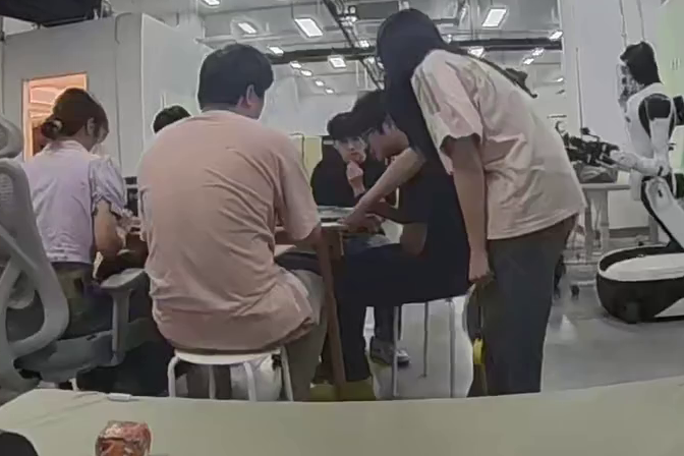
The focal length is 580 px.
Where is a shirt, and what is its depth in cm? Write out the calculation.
Location: (220, 181)
Opposite edges: (217, 110), (244, 349)
Span in the image = √((244 − 217)² + (349 − 110)²) = 241 px
Actual span ≈ 64.8 cm
Distance = focal length × actual span ÷ span in the image = 580 × 64.8 ÷ 241 = 156.0 cm
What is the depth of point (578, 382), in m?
2.266
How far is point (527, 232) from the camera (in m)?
1.403
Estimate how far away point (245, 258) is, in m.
1.472
